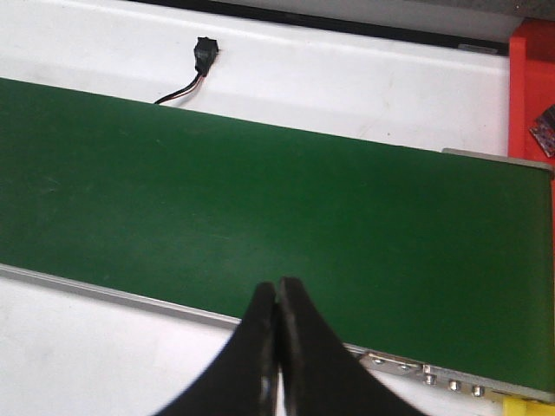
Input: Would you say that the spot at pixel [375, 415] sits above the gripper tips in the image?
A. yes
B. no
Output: B.
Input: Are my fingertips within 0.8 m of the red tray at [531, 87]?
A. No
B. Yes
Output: B.
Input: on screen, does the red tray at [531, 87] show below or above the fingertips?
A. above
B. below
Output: A.
